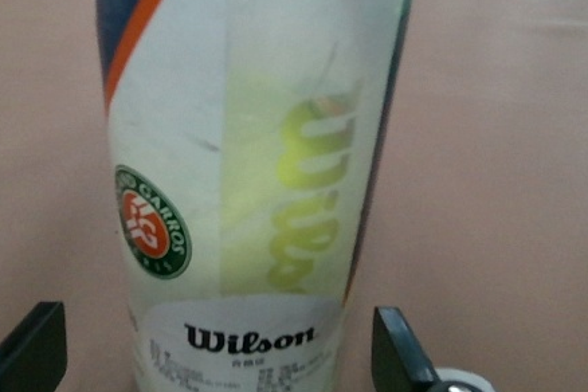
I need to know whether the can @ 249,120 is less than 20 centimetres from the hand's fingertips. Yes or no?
Yes
